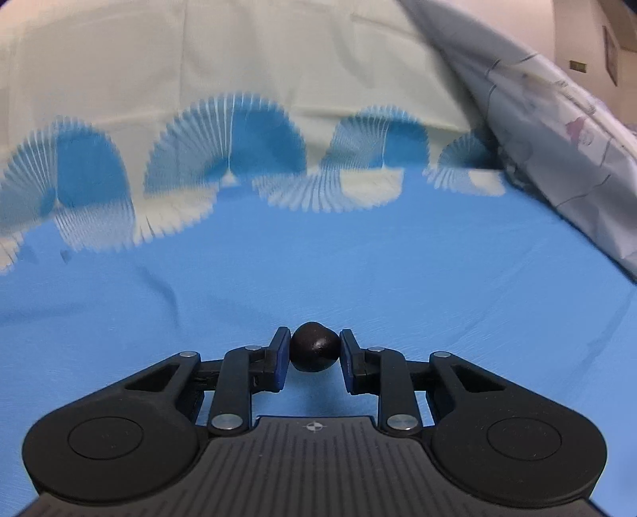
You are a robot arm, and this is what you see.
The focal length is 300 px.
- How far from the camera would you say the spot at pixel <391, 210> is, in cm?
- 39.4 cm
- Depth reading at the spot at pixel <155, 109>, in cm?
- 36.4 cm
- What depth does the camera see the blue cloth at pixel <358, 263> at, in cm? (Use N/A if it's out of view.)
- 28.4 cm
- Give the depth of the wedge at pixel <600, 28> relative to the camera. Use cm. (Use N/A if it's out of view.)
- N/A
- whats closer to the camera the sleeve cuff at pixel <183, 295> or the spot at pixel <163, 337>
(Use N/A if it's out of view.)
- N/A
